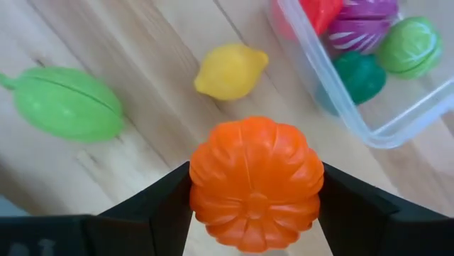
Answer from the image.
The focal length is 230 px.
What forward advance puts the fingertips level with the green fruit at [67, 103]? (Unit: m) about 0.045 m
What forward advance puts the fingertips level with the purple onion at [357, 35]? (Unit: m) about 0.104 m
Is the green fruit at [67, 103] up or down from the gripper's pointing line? up
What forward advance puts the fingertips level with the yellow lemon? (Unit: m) about 0.077 m
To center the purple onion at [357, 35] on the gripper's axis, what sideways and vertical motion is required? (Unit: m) 0.093 m right, 0.064 m up
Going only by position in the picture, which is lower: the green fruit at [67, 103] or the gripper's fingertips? the gripper's fingertips
